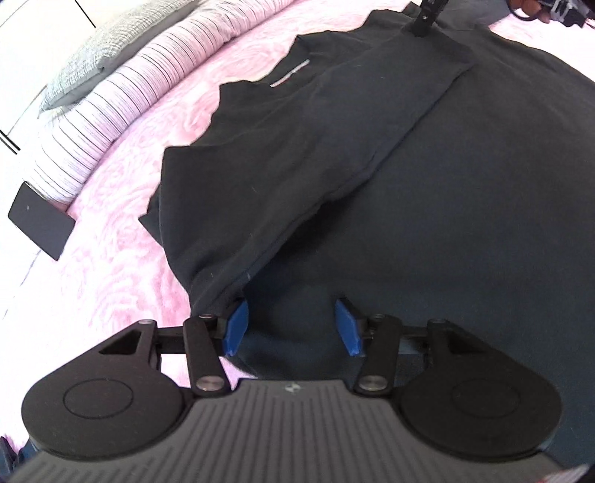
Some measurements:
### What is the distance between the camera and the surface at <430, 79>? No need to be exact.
approx. 21 centimetres

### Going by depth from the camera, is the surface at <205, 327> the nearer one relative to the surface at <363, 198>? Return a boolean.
true

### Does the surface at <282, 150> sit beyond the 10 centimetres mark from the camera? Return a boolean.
true

